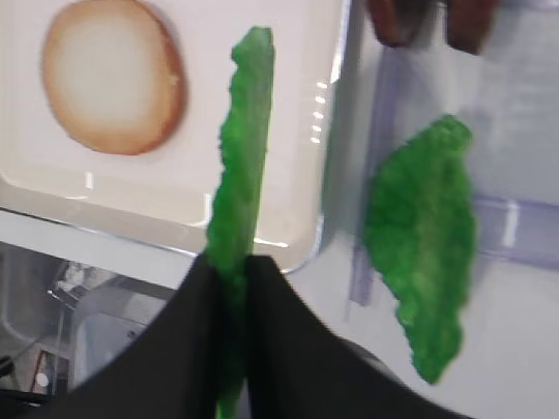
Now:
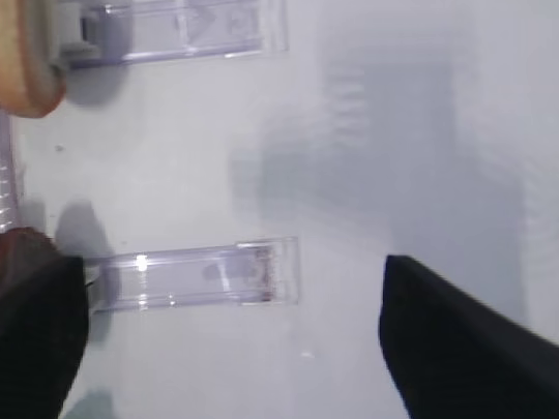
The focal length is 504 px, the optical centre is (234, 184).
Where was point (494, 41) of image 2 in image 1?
out of view
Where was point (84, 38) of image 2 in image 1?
out of view
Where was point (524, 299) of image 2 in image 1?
out of view
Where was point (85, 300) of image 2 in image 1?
on the gripper
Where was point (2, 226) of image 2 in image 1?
out of view
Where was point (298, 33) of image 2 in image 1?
out of view
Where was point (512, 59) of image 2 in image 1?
out of view
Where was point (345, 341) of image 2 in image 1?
out of view
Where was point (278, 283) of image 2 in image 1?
out of view
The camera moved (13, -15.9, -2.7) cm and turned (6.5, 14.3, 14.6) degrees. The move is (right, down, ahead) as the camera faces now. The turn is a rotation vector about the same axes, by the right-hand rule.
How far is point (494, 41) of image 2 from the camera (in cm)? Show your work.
Match in image 1: out of view, so can't triangulate
Depth: about 28.3 cm
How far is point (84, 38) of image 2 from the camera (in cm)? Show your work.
Match in image 1: out of view, so can't triangulate
Depth: about 27.0 cm
